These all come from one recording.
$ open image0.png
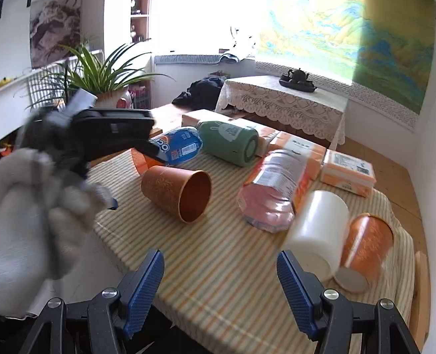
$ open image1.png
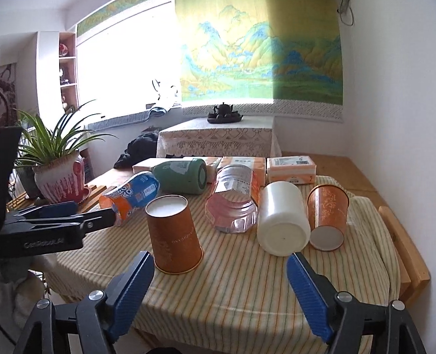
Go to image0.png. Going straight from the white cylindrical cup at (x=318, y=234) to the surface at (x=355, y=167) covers 24.7 cm.
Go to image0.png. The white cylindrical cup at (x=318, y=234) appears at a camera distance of 18.6 cm.
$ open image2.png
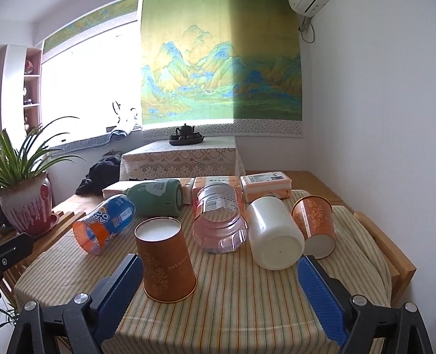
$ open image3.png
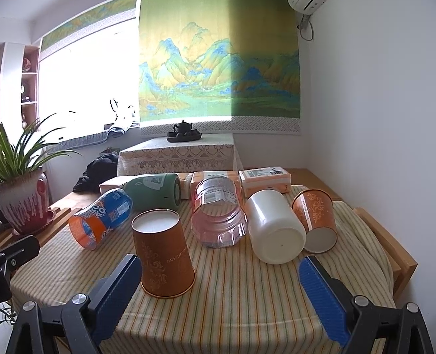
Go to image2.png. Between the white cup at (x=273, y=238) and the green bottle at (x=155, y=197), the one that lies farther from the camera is the green bottle.
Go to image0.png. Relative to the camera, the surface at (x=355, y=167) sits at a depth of 34.4 cm.
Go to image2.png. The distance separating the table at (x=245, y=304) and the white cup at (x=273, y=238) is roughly 8.7 cm.
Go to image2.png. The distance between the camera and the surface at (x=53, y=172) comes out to 207.1 cm.
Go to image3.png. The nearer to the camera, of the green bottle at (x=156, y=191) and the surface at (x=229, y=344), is the surface at (x=229, y=344).
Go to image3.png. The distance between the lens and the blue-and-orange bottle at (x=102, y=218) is 29.3 cm.
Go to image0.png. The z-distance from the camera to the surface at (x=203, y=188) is 29.3 cm.
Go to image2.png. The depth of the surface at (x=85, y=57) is 178.8 cm.
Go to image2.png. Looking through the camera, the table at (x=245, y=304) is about 20.1 cm away.
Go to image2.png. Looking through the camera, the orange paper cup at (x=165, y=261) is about 19.5 cm away.
